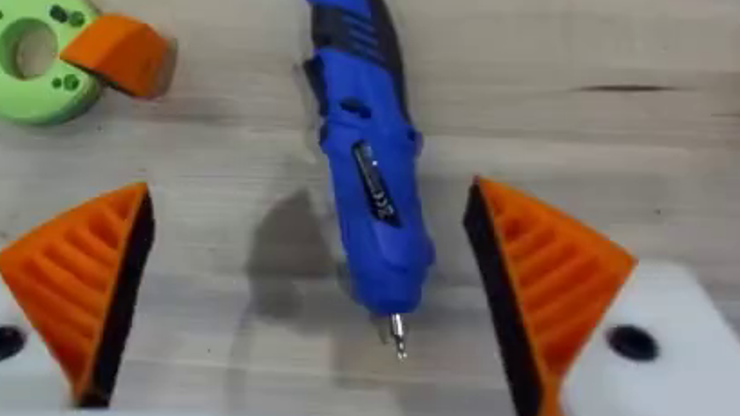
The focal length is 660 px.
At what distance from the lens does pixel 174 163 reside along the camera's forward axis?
39.4cm

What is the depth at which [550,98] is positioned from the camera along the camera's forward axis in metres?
0.403

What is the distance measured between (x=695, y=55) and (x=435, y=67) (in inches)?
5.97

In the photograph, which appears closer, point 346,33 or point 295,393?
point 346,33

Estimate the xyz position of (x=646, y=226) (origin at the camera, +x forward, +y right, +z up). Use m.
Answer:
(0.403, 0.158, -0.010)

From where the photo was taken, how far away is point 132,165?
39.3 cm

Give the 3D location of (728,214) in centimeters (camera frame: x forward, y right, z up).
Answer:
(40.5, 20.4, -0.3)

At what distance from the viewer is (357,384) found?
39.6 centimetres

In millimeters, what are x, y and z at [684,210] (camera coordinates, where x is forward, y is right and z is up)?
(404, 180, -1)

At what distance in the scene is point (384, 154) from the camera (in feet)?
1.175

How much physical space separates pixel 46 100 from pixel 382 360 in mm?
251

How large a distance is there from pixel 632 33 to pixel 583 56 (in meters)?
0.032

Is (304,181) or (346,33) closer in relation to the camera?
(346,33)

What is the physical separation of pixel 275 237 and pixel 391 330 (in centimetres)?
8.6

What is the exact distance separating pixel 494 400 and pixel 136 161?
255mm

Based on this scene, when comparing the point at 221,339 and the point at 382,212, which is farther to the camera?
the point at 221,339

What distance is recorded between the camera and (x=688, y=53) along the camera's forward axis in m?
0.406

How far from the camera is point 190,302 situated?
0.394 m

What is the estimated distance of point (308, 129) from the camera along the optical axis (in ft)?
1.304

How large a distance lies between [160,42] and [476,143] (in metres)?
0.197

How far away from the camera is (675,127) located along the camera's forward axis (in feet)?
1.329
